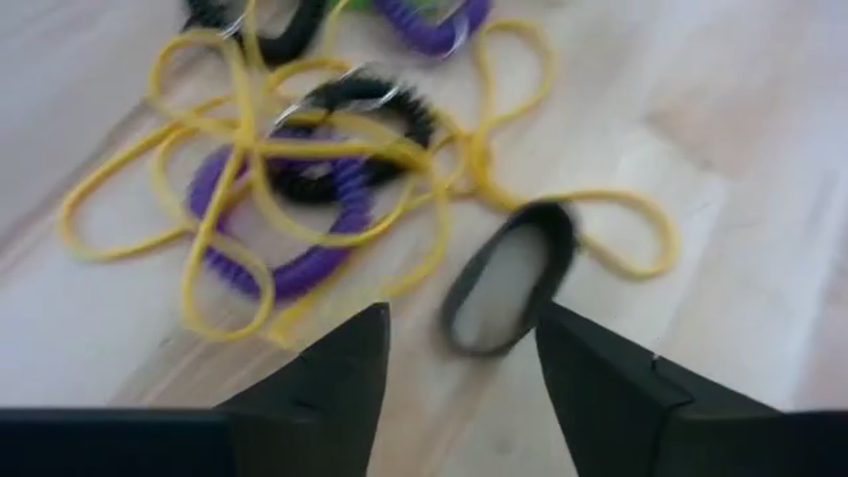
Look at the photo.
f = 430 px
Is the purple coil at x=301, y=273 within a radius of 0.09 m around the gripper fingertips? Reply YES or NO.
YES
